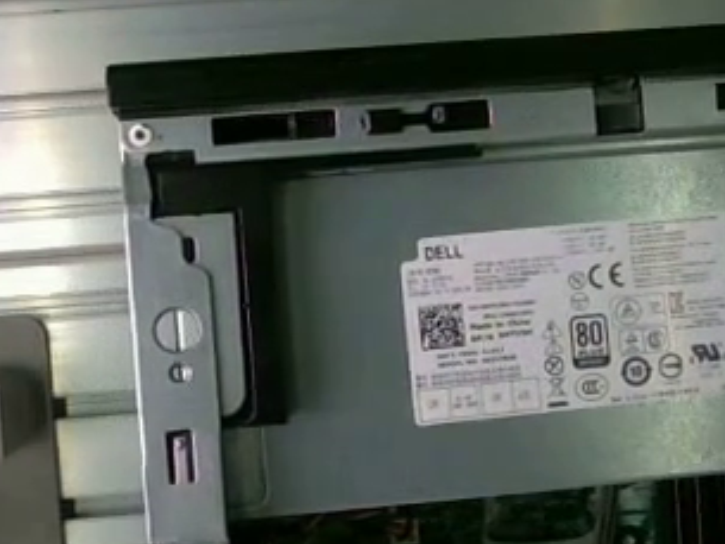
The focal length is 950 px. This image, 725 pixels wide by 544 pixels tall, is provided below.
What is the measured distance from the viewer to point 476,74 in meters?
0.209

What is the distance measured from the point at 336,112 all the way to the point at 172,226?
1.70 inches

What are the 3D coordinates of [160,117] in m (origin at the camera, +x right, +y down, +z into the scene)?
(-0.043, -0.033, 0.199)

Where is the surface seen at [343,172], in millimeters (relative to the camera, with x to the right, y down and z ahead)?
(-5, -22, 214)

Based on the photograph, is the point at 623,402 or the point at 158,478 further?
the point at 623,402

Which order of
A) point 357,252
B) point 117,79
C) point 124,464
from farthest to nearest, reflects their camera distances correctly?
point 124,464, point 357,252, point 117,79

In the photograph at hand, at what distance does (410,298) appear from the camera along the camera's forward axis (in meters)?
0.217

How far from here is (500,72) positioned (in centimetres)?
21.0

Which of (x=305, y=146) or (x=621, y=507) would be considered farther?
(x=621, y=507)

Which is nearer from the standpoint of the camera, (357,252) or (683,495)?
(357,252)

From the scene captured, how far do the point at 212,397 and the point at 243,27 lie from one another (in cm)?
21.1

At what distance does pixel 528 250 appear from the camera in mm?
220

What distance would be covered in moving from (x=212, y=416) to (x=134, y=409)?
177 millimetres

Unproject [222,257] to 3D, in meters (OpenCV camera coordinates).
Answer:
(-0.030, -0.003, 0.198)

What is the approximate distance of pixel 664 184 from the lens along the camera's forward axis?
22.5cm

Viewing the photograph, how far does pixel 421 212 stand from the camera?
217 mm

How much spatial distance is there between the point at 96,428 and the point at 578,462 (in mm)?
207

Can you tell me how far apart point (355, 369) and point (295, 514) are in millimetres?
36

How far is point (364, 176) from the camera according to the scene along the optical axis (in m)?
0.215

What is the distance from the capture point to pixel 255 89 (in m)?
0.202

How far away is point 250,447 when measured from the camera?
0.210 m

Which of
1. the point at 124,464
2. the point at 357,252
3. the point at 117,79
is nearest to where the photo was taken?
the point at 117,79

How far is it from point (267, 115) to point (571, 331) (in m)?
0.085
